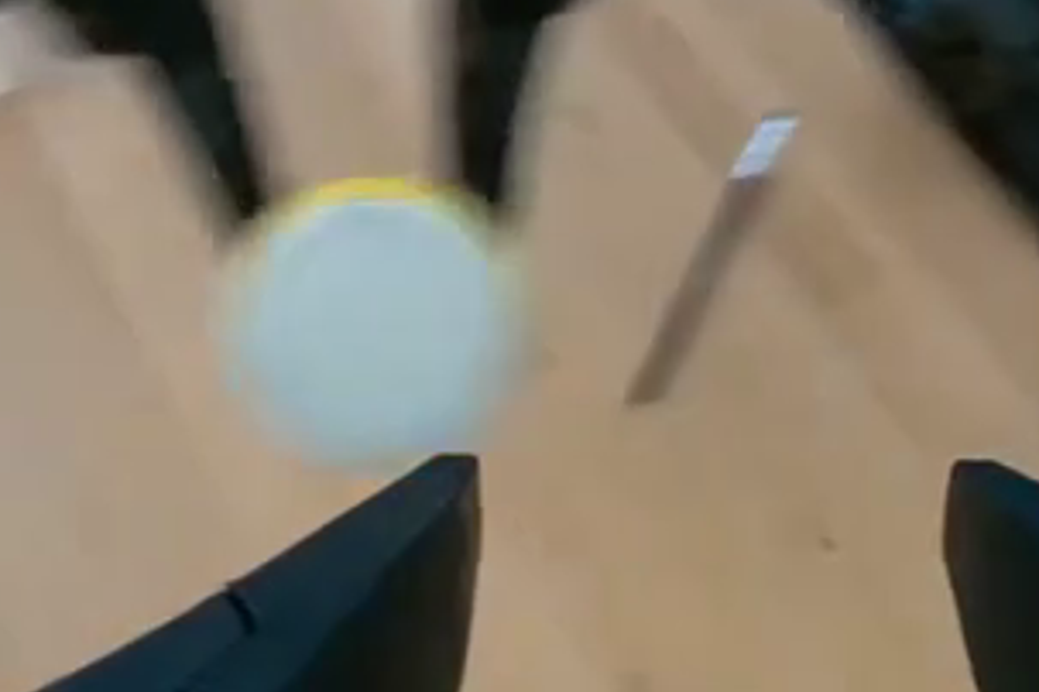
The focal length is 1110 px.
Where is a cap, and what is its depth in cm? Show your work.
Location: (372, 320)
Edge pixels: (362, 178), (378, 469)
Size in pixels = √((378 - 362)² + (469 - 178)²) = 291 px
Real size ≈ 2.8 cm
Depth = focal length × real size / size in pixels = 1110 × 2.8 / 291 = 10.7 cm
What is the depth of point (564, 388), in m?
0.44
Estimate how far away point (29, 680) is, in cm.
41.0
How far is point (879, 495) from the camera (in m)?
0.42
